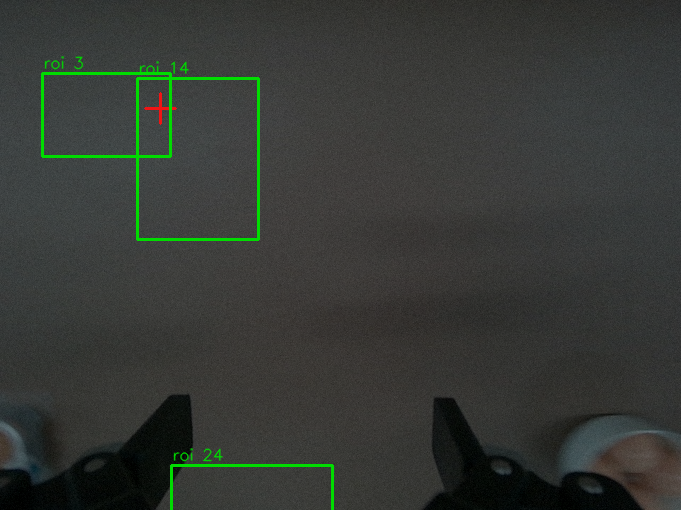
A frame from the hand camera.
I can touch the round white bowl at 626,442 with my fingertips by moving twenty-seven centimetres right, thirteen centimetres down and nineteen centimetres forward.
